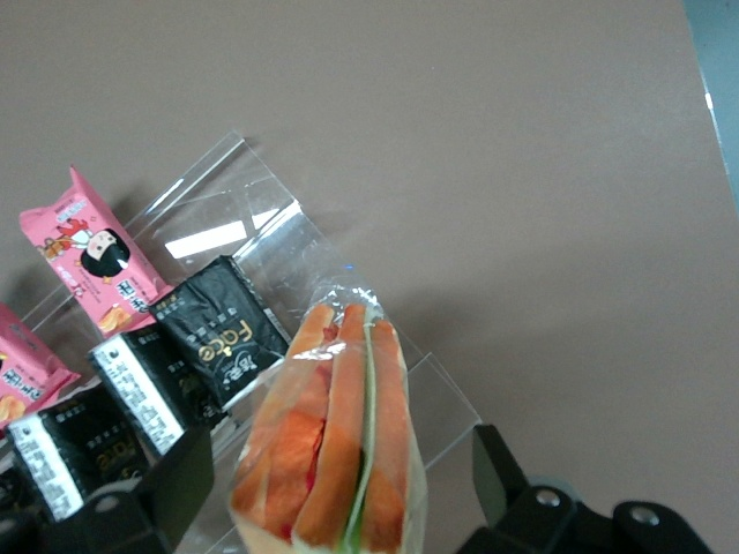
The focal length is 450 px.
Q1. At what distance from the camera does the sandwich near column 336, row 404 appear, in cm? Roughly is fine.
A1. Approximately 15 centimetres.

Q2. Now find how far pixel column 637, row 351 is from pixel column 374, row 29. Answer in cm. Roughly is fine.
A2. Approximately 34 centimetres.

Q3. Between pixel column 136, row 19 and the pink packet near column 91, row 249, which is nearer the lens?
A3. The pink packet near column 91, row 249.

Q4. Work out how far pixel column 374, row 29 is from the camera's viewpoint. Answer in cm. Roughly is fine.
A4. Approximately 36 centimetres.

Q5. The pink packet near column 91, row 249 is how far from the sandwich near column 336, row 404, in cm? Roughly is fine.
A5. Approximately 24 centimetres.

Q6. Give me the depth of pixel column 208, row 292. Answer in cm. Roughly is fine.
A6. Approximately 25 centimetres.

